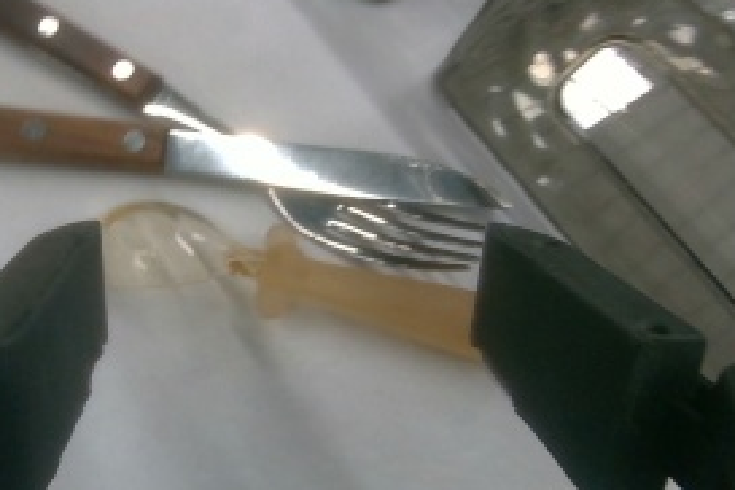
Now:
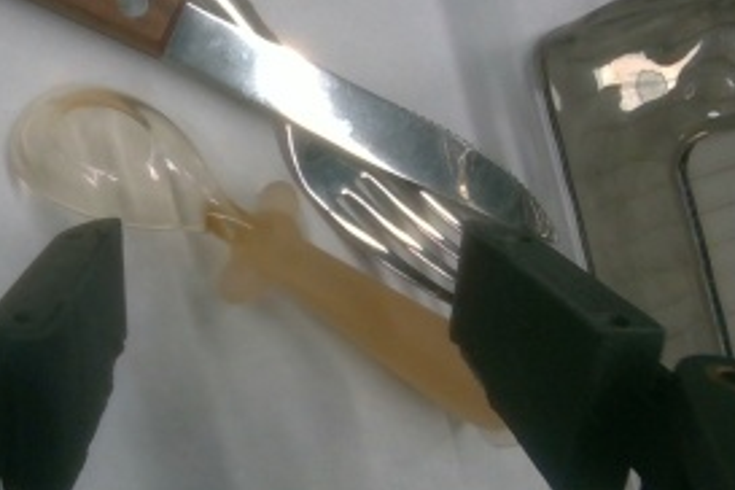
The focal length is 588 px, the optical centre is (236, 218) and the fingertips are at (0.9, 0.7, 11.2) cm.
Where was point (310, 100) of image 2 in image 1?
[280, 167]
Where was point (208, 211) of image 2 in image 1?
[229, 259]
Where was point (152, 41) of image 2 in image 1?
[154, 162]
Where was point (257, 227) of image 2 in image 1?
[269, 259]
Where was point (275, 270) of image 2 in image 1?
[294, 285]
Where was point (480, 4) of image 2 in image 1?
[379, 65]
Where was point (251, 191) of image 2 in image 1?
[257, 237]
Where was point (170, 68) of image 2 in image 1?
[172, 178]
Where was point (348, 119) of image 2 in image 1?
[312, 170]
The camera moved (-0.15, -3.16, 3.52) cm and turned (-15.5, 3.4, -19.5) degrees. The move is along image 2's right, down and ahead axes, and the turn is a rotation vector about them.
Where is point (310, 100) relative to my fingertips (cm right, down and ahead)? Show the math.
Same point in image 1: (280, 167)
Lens distortion: small
Corrected for the turn = (280, 167) rotated by (15.5, -3.4, 19.5) degrees = (290, 16)
Disparity in y = 16 - 100 = -84 px
Pixels from centre = 16 - 218 = -202 px
Depth = (focal length * move down - pixels from centre * move ahead) / disparity = (588 * (-3.16) - (-202) * 3.52) / (-84) = (-1858.08 - (-711.04)) / (-84) = -1147.04 / (-84) = 13.7 cm
Right of the camera = (x - centre x) * depth / focal length = (310 - 236) * 13.7 / 588 = 1.7 cm
Down from the camera = (y - centre y) * depth / focal length = (100 - 218) * 13.7 / 588 = -2.7 cm
Offset = (right, down, depth) - fingertips = (1.7, -2.7, 13.7) - (0.9, 0.7, 11.2) = (0.8, -3.4, 2.5) cm
Between the fingers? no
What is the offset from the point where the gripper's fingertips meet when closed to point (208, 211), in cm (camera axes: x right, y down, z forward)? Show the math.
Same point in image 1: (229, 259)
Lens distortion: small
Corrected for the turn = (229, 259) rotated by (15.5, -3.4, 19.5) degrees = (208, 90)
Disparity in y = 90 - 211 = -121 px
Pixels from centre = 90 - 218 = -128 px
Depth = (focal length * move down - pixels from centre * move ahead) / disparity = (588 * (-3.16) - (-128) * 3.52) / (-121) = (-1858.08 - (-450.56)) / (-121) = -1407.52 / (-121) = 11.6 cm
Right of the camera = (x - centre x) * depth / focal length = (208 - 236) * 11.6 / 588 = -0.6 cm
Down from the camera = (y - centre y) * depth / focal length = (211 - 218) * 11.6 / 588 = -0.1 cm
Offset = (right, down, depth) - fingertips = (-0.6, -0.1, 11.6) - (0.9, 0.7, 11.2) = (-1.5, -0.8, 0.4) cm
Between the fingers? maybe
